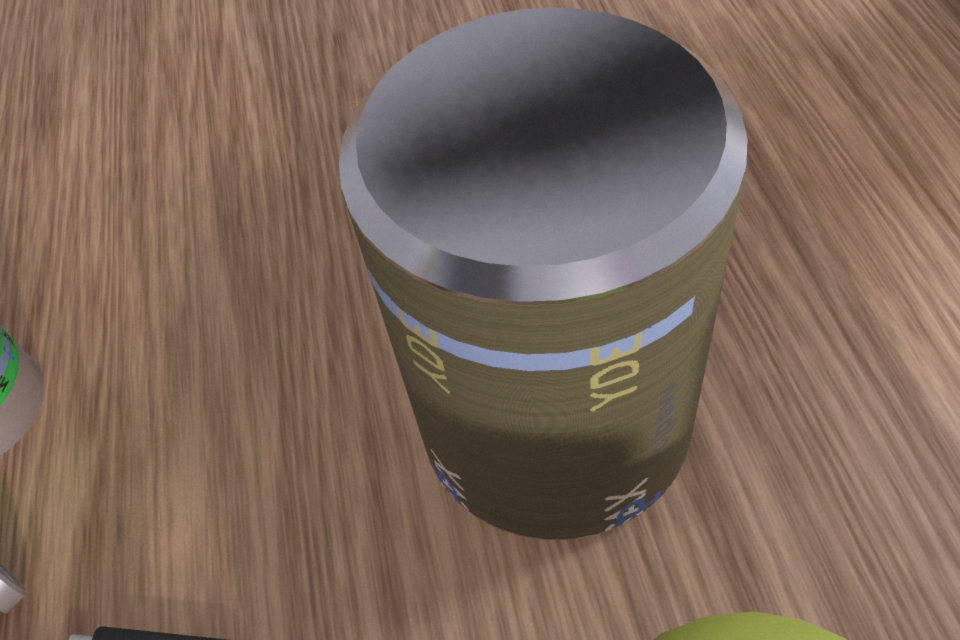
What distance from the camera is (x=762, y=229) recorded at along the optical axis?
0.921 ft

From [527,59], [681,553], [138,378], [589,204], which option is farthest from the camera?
[138,378]

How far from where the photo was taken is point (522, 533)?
224mm

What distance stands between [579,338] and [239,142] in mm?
217

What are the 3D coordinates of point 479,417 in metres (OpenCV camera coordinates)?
(0.000, 0.020, 0.179)

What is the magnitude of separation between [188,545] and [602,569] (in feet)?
0.359

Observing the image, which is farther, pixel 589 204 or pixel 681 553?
pixel 681 553

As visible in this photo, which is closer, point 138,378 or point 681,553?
point 681,553

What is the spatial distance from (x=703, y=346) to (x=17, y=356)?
0.645 feet

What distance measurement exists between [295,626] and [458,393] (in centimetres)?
8.9

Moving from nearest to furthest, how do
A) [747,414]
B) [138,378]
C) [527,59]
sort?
[527,59] < [747,414] < [138,378]

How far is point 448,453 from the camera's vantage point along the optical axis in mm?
207

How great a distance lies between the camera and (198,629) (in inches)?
8.86

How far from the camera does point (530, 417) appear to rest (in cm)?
17.3

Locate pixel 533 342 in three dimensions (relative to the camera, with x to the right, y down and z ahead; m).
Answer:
(0.009, 0.004, 0.152)

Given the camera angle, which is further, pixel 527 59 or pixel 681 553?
pixel 681 553

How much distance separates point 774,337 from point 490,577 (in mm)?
107

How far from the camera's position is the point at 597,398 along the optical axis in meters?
0.169

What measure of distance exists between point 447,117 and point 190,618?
14.6 cm

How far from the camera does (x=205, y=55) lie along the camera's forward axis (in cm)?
36.0

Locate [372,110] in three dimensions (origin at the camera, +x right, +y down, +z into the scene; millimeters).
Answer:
(-20, -39, 166)

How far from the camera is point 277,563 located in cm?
23.3

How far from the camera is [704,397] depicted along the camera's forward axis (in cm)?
24.9
